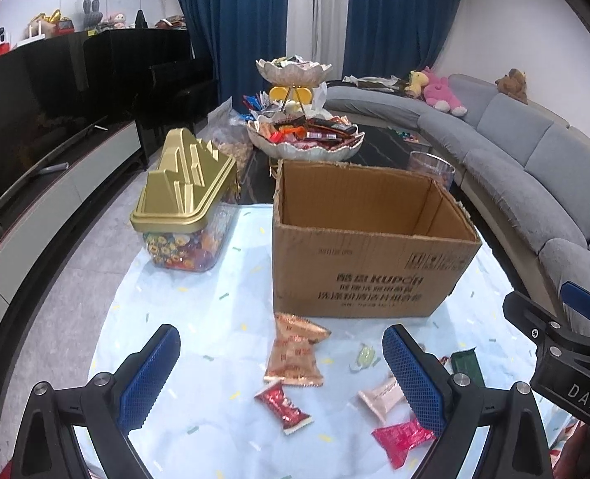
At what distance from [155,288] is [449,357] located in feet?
1.45

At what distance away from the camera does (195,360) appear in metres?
0.27

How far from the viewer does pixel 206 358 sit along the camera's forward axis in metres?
0.27

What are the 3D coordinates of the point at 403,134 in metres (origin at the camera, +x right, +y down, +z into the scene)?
(0.834, -0.806, 1.699)

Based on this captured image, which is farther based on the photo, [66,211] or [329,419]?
[66,211]

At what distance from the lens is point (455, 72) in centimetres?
198.4

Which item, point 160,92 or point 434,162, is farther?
point 160,92

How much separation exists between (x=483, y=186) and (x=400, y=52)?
6.462 ft

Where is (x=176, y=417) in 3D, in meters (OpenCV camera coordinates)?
(-0.131, 0.198, 0.208)

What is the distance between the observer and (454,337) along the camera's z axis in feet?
0.98

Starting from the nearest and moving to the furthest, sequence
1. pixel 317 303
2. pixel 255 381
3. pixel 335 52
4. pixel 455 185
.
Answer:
pixel 255 381 → pixel 317 303 → pixel 455 185 → pixel 335 52

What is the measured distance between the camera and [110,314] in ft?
0.96

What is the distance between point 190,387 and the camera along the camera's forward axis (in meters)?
0.24

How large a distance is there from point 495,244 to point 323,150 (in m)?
1.18

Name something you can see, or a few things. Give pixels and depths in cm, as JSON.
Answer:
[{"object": "orange packet", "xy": [295, 356], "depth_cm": 25.3}, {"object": "pale blue cloth", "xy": [210, 449], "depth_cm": 18.7}, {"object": "open cardboard box", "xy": [367, 260], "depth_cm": 24.3}]

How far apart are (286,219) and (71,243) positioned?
123.9 centimetres

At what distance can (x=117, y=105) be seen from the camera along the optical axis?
1.24m

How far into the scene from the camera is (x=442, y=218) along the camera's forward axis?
0.32 m
